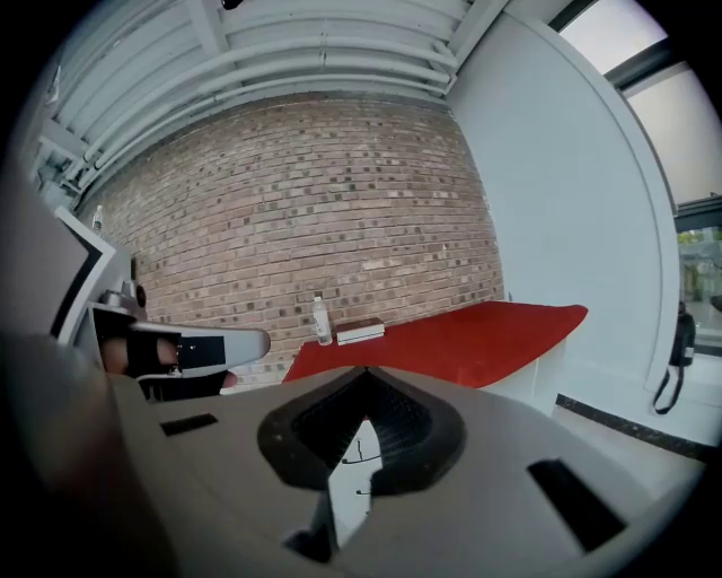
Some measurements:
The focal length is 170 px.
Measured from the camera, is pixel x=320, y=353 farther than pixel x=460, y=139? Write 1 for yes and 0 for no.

0

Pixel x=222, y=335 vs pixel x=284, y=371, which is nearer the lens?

Pixel x=222, y=335

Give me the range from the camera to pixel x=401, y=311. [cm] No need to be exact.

97 cm

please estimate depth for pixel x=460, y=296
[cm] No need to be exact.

105 cm

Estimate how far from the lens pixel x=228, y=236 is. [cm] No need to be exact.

80 cm

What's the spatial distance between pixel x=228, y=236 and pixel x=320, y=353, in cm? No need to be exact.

83 cm

